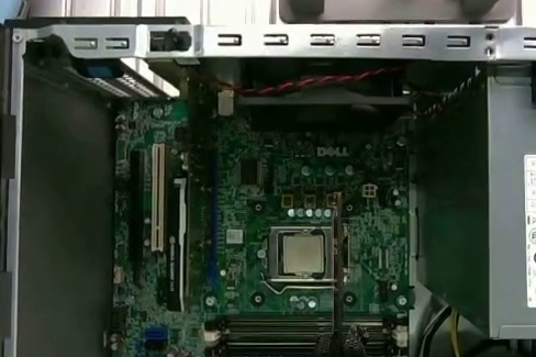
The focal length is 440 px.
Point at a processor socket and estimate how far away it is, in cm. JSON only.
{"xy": [300, 250], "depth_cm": 35.4}
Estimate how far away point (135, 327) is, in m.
0.354
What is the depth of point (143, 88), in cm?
32.2
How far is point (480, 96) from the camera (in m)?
0.231
